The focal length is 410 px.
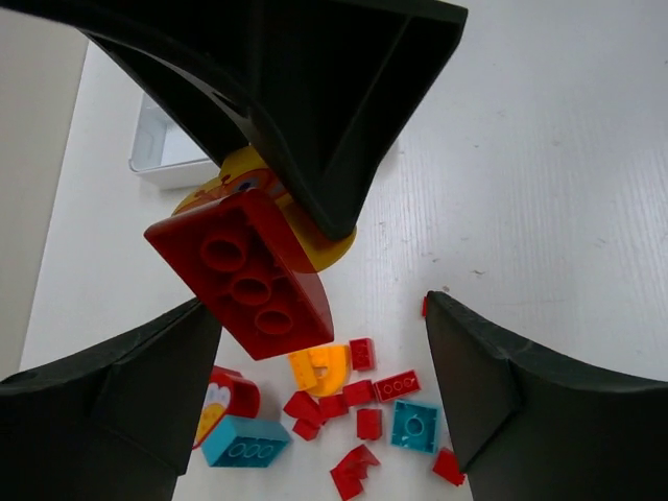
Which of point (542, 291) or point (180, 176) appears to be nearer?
point (542, 291)

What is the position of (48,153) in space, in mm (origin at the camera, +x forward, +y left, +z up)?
(516, 369, 131)

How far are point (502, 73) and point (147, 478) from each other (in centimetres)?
38.0

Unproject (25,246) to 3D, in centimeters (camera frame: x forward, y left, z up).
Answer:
(48.2, 37.1, 1.1)

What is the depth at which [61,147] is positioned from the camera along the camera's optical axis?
0.53m

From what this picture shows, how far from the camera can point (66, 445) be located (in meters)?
0.07

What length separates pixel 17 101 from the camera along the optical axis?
48.8 centimetres

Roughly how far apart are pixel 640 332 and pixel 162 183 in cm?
44.1

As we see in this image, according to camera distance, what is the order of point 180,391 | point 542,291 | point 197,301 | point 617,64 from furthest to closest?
point 617,64 > point 542,291 > point 197,301 > point 180,391

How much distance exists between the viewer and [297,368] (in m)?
0.33

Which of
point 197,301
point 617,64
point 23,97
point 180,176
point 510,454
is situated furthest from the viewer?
point 23,97

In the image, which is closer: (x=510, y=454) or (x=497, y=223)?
(x=510, y=454)

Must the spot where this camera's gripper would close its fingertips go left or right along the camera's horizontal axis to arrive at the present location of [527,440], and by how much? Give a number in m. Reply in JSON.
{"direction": "right", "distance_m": 0.038}

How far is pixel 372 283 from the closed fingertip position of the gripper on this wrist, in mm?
197

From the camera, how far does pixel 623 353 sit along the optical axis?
269mm

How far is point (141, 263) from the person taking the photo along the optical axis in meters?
0.44

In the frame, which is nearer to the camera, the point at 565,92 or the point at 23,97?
the point at 565,92

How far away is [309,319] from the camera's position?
13.4 cm

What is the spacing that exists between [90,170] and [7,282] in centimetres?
15.9

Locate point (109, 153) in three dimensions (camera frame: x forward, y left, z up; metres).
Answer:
(0.504, 0.284, 0.127)

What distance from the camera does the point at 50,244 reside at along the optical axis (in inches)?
19.68

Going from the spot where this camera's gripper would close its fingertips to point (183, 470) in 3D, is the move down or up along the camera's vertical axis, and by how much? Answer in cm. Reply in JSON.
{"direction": "down", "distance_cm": 4.4}

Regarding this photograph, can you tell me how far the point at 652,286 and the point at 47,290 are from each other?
23.47 inches

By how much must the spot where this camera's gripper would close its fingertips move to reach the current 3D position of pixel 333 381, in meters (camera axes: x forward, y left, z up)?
(0.177, -0.003, -0.084)

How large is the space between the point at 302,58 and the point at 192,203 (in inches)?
2.95

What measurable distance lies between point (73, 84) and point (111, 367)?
62.8 cm

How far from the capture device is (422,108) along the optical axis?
368mm
